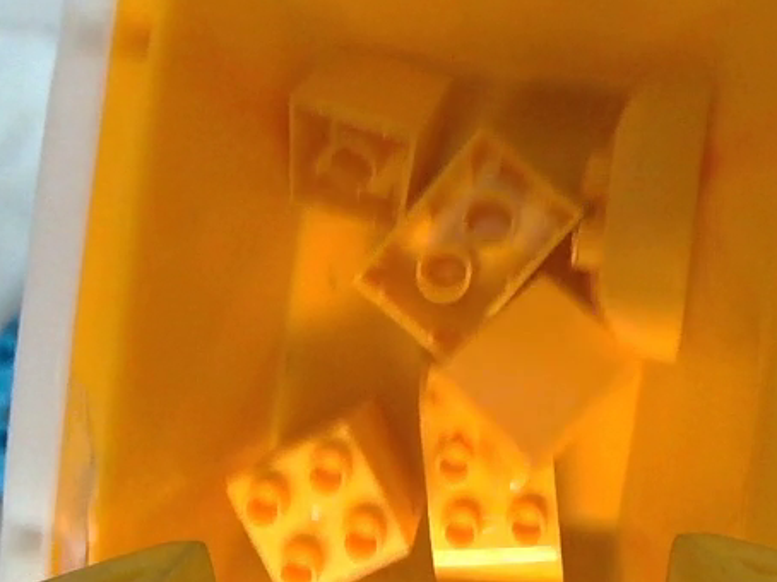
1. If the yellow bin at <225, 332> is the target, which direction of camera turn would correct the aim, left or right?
Left
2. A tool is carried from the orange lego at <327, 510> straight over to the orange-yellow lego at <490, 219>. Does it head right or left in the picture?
Right
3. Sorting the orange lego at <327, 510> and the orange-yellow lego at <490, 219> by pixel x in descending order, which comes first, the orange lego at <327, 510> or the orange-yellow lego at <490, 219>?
The orange-yellow lego
